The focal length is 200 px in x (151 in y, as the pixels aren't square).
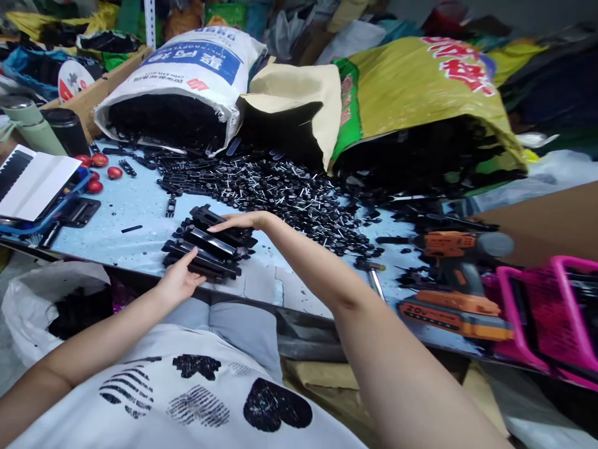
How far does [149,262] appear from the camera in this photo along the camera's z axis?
34.8 cm

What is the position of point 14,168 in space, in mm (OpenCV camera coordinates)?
(-541, -163, 188)

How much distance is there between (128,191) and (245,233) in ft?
1.209

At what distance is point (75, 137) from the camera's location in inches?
13.00

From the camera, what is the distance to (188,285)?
299 mm

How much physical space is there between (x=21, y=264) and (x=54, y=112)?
102.6cm

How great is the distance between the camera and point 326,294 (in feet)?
1.160

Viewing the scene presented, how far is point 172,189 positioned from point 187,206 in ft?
0.293

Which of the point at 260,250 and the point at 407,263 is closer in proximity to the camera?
the point at 260,250

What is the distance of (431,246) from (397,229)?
22.5 centimetres

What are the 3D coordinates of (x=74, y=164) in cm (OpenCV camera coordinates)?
(-44.3, -18.2, 26.4)

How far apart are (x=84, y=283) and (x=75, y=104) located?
0.899 meters

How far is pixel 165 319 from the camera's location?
337 mm

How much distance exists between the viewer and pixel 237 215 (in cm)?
40.2

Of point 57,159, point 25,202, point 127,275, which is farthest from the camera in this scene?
point 127,275

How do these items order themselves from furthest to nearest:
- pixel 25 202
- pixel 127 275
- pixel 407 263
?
pixel 407 263
pixel 127 275
pixel 25 202

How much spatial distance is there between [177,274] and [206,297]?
9.46 inches

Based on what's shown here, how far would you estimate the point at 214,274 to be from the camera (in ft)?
1.278

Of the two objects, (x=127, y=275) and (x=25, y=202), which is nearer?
(x=25, y=202)

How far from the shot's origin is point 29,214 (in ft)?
0.616

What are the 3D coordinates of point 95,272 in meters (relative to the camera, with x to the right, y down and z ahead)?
(-0.673, 0.246, 0.484)

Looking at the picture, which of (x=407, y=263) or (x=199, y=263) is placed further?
(x=407, y=263)

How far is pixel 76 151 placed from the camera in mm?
346
